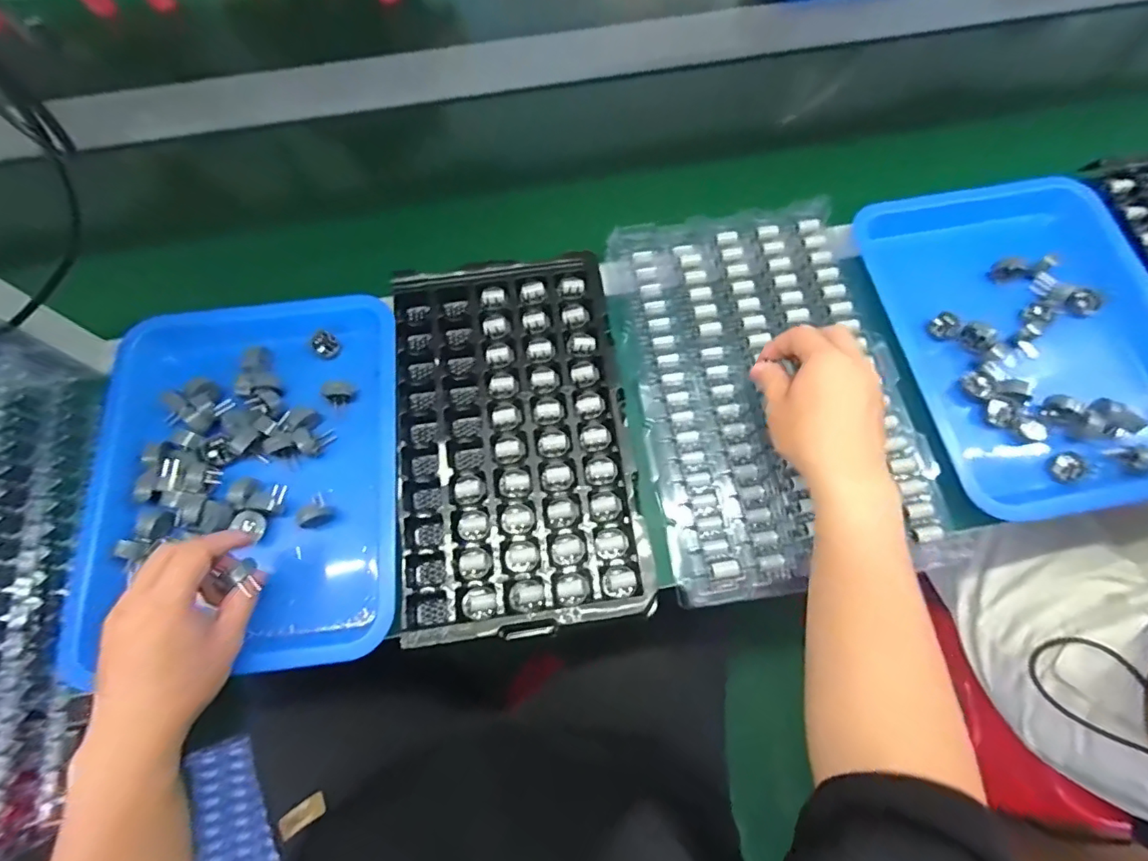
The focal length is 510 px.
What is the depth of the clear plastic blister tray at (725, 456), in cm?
47.3
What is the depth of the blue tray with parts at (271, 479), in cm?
47.1
